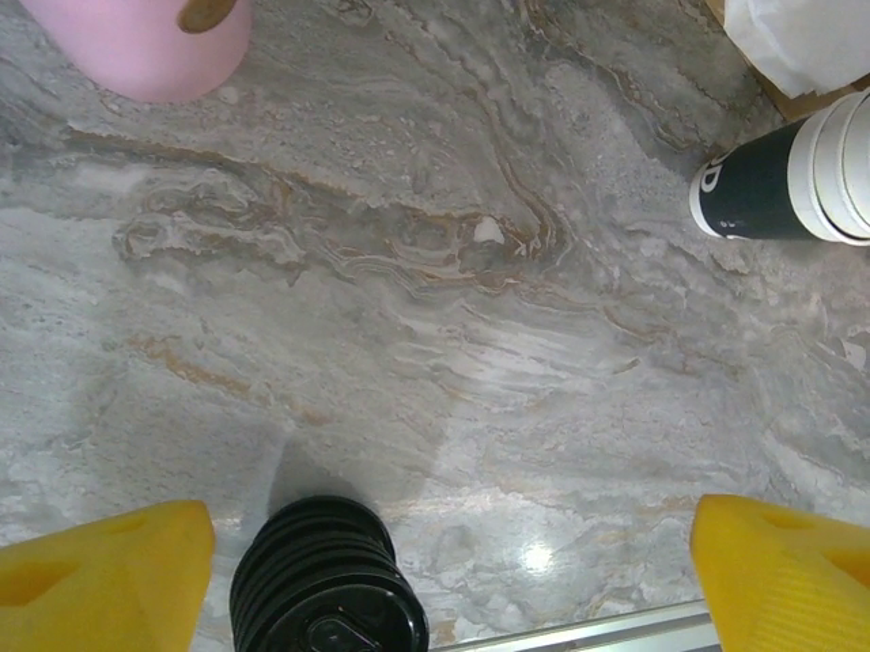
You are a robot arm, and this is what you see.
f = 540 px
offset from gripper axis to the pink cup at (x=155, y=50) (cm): 13 left / 8 up
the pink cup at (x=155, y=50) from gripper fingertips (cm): 25
